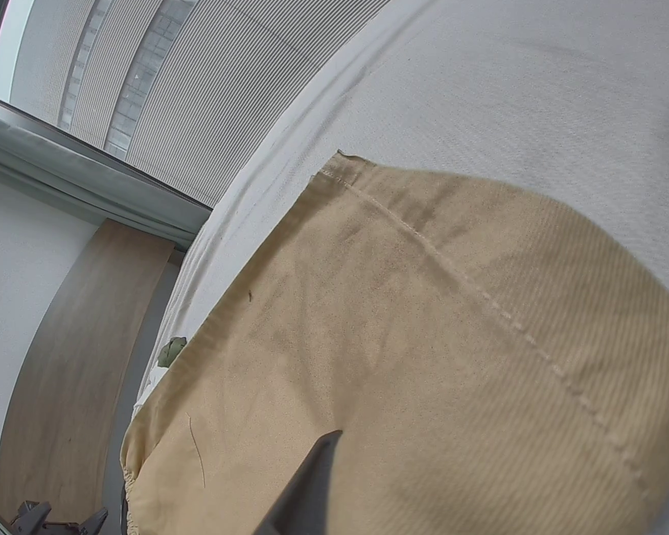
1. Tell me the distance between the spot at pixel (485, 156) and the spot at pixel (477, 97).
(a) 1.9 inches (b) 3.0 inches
a
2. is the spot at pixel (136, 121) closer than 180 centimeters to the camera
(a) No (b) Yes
b
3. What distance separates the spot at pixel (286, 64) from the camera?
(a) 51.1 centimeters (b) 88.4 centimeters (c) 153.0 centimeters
b
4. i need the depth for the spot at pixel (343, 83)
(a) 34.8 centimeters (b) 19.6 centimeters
a
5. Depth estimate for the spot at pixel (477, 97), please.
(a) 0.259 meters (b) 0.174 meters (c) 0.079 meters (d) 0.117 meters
d
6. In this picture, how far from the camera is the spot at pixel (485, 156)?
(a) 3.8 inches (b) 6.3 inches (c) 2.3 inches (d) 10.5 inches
a
